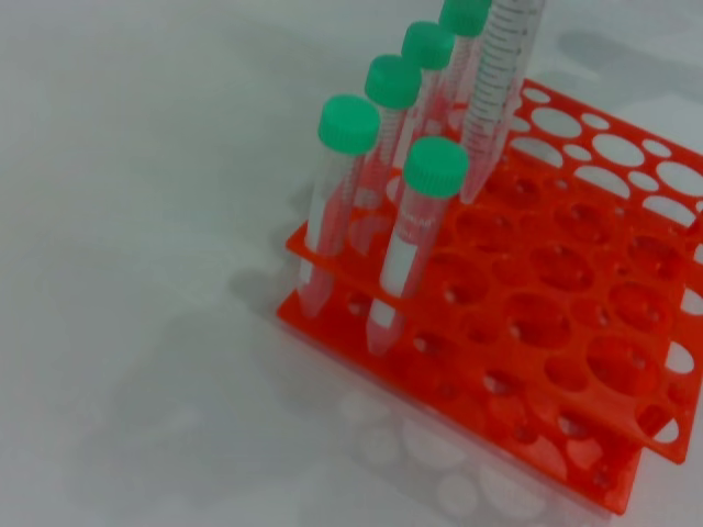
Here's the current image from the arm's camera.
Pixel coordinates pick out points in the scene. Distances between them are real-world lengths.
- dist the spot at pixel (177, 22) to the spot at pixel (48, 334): 0.264 meters
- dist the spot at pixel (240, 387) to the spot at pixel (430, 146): 0.128 meters
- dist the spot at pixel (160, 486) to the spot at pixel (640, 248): 0.256 meters
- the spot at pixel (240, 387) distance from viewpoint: 0.277 meters
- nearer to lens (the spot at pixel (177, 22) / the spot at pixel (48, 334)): the spot at pixel (48, 334)
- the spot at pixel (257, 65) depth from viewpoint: 0.440 meters
